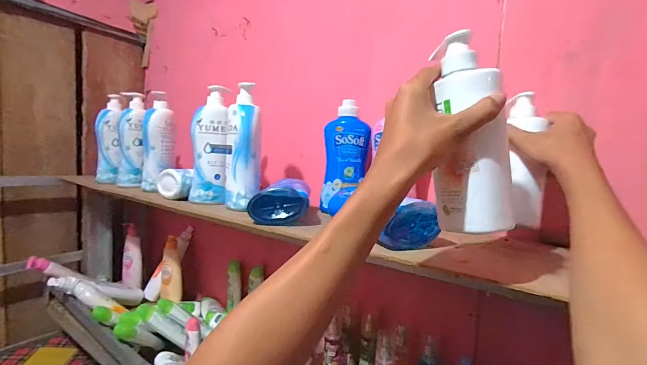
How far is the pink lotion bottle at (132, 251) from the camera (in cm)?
107.7
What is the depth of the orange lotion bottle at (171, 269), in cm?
96.0
